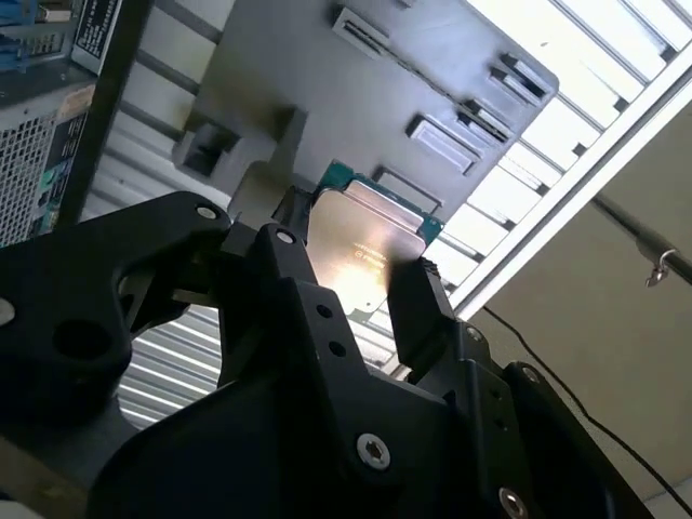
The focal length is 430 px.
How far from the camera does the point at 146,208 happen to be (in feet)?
0.31

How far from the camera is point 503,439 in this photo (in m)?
0.08

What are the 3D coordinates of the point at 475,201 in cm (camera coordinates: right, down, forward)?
(11.0, -4.8, 36.0)

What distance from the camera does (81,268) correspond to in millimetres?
72

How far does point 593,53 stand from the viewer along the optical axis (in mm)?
300

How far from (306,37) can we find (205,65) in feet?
0.24

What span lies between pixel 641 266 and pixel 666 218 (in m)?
0.17

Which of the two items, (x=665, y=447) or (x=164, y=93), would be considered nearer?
(x=164, y=93)

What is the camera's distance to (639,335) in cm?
155.2

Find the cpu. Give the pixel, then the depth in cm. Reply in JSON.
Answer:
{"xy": [362, 243], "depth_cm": 14.3}

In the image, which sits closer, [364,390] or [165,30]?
[364,390]

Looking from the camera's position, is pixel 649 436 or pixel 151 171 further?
pixel 649 436

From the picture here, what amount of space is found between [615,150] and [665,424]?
209.4cm

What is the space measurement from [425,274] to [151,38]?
268 mm

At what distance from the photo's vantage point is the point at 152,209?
95mm

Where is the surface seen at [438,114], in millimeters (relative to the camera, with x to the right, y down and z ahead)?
(69, -106, 314)

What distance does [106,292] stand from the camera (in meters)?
0.07

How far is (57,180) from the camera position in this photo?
1.004 feet
